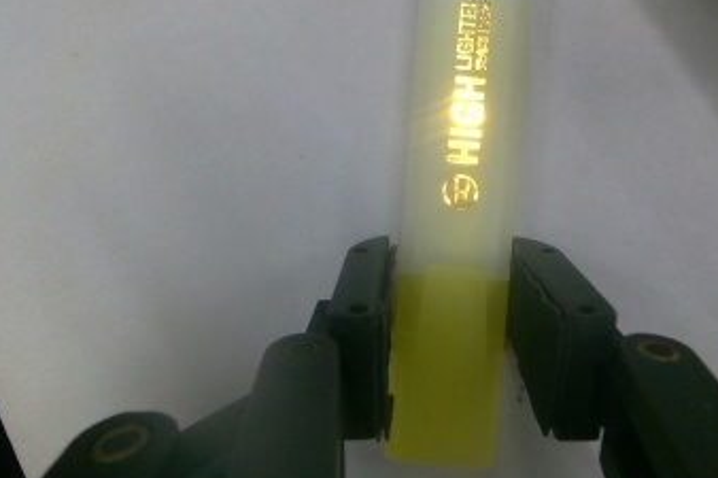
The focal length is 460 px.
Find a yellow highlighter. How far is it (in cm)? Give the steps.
Location: (464, 143)
Edges: (402, 222), (510, 231)
Apparent span = sqrt((510 - 402)**2 + (231 - 222)**2) = 108 px
True span ~ 2.0 cm
Depth = focal length * true span / apparent span = 460 * 2.0 / 108 = 8.5 cm
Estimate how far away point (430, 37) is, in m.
0.09
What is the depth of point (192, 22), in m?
0.12
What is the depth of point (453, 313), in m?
0.08
